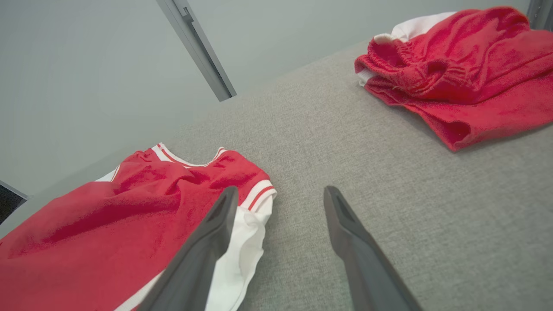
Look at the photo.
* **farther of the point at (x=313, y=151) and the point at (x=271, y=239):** The point at (x=313, y=151)
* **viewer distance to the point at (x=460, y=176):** 13.7 centimeters
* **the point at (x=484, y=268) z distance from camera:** 10.5 centimeters
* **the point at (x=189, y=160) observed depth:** 26.6 centimeters
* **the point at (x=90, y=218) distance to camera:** 17.7 centimeters
